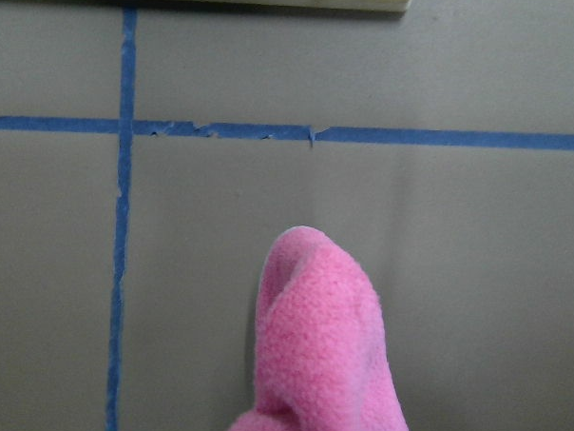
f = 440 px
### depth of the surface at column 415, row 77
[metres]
0.285 m

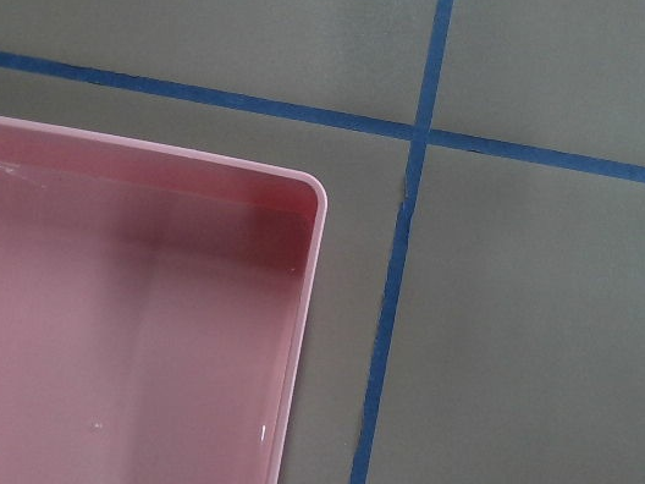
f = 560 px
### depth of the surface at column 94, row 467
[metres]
0.363 m

